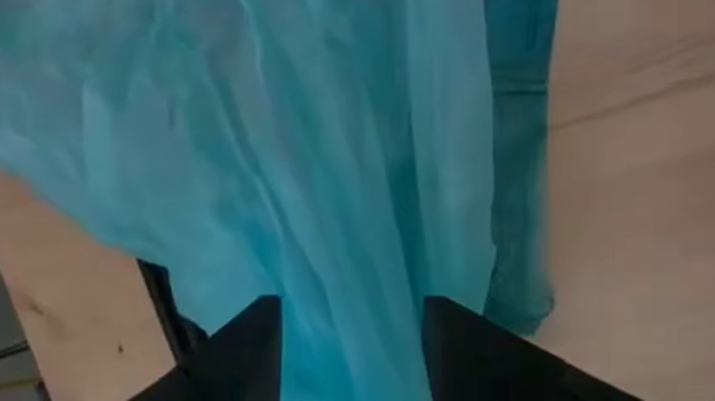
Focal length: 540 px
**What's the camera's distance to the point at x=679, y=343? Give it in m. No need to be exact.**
Estimated at 0.23 metres.

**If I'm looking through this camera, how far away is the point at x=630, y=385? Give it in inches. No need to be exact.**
About 9 inches.

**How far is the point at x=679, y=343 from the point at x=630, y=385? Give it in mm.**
~26 millimetres

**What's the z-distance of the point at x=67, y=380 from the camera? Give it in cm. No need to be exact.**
I'd say 28 centimetres.

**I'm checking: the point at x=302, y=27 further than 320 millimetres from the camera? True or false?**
False

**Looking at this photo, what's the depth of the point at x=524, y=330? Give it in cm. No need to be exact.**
About 24 centimetres from the camera.

